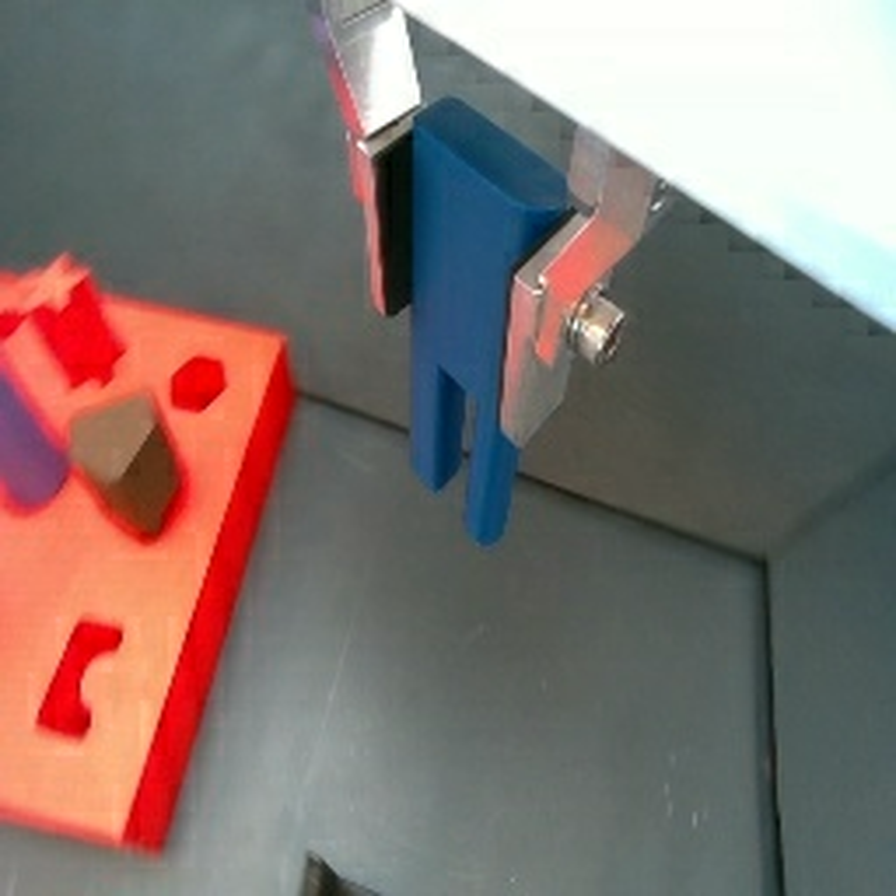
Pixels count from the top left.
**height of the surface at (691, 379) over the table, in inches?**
2.5 in

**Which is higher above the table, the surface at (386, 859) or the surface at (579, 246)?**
the surface at (579, 246)

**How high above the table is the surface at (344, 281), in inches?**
2.2 in

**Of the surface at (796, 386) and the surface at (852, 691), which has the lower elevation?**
the surface at (852, 691)

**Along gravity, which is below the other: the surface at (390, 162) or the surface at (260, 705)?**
the surface at (260, 705)

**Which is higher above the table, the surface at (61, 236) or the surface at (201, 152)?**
the surface at (201, 152)

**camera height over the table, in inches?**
12.7 in

